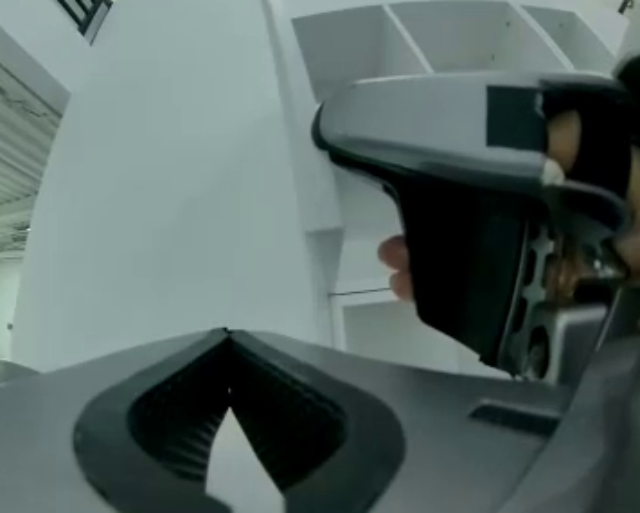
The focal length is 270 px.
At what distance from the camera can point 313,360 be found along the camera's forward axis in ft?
0.292

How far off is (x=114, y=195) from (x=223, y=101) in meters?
0.503

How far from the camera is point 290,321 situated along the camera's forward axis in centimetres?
63.4

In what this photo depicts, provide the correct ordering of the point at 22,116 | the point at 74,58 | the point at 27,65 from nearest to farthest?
the point at 27,65, the point at 74,58, the point at 22,116

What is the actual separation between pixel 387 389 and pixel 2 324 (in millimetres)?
6692

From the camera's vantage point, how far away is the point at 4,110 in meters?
0.845

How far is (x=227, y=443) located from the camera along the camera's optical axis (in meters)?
0.537

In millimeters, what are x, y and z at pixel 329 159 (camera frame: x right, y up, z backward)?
(5, 39, -108)

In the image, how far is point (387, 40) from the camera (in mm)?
577

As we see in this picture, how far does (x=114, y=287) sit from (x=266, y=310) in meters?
0.461

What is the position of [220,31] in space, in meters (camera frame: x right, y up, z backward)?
(-0.367, 0.958, -0.851)

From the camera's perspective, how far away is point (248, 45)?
817mm

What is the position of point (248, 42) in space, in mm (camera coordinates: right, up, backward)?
(-225, 825, -822)

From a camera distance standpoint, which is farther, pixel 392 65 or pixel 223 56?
pixel 223 56

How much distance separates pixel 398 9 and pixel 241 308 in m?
0.842

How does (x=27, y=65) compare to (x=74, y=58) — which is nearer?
(x=27, y=65)

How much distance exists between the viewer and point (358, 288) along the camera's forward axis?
398 millimetres

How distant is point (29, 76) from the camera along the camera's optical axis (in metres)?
0.630

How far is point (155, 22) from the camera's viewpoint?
92.7 cm

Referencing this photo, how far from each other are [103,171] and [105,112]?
13.44 inches

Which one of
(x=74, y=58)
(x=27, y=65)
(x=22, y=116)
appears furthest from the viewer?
(x=22, y=116)

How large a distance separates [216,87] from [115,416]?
1007mm

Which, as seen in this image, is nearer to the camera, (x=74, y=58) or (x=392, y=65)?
(x=392, y=65)
